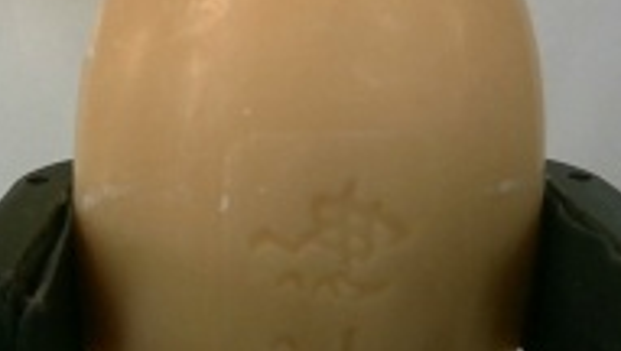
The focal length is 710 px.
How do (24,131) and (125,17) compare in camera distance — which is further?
(24,131)

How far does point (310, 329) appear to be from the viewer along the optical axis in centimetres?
7.7

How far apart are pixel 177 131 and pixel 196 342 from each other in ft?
0.08

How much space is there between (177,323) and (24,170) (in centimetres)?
11.7

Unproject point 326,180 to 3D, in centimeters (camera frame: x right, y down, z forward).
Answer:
(0.1, 0.0, 7.3)

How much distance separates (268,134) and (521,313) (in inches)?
1.70

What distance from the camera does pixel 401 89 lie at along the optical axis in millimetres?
73

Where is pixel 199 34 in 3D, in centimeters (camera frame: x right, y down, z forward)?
(-1.2, -1.5, 7.2)

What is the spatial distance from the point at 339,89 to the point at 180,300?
29 mm

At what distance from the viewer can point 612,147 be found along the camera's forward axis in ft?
0.58

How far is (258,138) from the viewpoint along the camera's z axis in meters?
0.07

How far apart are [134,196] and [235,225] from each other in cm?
1.2

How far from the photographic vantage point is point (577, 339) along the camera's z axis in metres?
0.08

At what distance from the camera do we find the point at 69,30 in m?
0.17

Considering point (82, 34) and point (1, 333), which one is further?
point (82, 34)

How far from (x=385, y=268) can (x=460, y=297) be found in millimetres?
11

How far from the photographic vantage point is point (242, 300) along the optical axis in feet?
0.25

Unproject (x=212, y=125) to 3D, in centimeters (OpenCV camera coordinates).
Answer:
(-1.0, -0.5, 7.2)

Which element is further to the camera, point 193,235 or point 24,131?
point 24,131

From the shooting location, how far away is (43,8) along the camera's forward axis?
17.1 cm

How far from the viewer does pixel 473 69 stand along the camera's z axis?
7.7 centimetres
